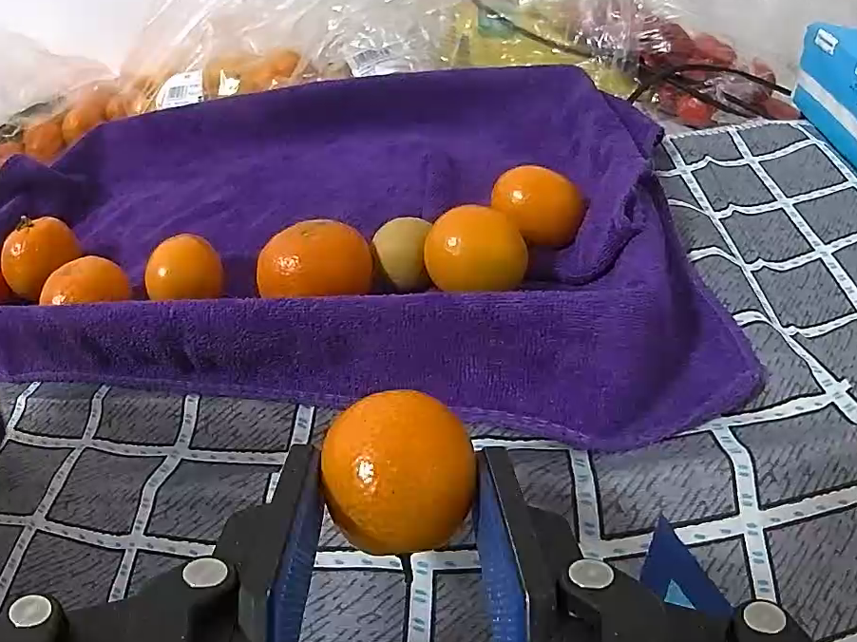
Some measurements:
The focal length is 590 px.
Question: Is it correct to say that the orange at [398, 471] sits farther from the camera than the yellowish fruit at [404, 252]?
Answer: no

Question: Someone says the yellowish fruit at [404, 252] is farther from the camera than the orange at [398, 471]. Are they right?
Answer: yes

